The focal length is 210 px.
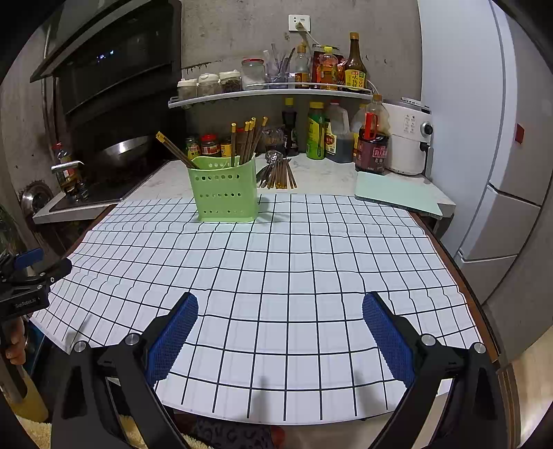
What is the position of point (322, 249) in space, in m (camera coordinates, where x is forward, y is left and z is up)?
(0.384, -0.080, -0.025)

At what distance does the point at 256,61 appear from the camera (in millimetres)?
587

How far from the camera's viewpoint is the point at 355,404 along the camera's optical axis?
0.172 meters

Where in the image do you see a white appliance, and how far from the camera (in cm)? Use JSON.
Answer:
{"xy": [410, 138], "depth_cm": 60.7}

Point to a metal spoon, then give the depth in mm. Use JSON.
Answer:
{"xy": [271, 159], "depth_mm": 767}

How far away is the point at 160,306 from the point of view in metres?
0.281

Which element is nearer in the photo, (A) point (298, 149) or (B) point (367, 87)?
(B) point (367, 87)

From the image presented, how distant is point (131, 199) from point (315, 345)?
0.709 meters

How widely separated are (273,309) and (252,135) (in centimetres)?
27.7

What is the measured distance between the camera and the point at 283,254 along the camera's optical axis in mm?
377

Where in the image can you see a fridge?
(484, 138)

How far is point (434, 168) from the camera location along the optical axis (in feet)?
2.179

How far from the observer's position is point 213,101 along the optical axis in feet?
2.446

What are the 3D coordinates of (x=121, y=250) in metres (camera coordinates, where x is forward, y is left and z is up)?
(0.385, 0.355, -0.033)

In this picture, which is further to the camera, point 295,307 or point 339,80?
point 339,80

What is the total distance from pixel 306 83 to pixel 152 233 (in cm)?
68.2

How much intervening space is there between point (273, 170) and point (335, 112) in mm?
355

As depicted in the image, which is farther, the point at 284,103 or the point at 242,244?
the point at 284,103

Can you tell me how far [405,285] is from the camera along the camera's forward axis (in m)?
0.305

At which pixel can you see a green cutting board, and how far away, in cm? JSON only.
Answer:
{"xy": [394, 195], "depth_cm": 54.4}

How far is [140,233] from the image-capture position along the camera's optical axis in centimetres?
43.0
